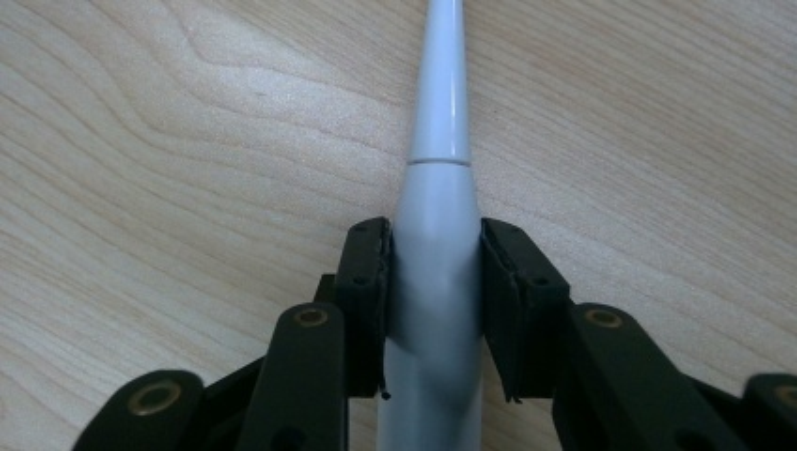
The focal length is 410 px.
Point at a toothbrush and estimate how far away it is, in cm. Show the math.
Location: (429, 416)
Edges: (395, 225), (478, 225)
Apparent size = 478 - 395 = 83 px
Actual size ~ 1.8 cm
Distance = focal length * actual size / apparent size = 410 * 1.8 / 83 = 8.9 cm
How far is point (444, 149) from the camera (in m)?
0.087
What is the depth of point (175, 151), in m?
0.117
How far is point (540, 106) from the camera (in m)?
0.111
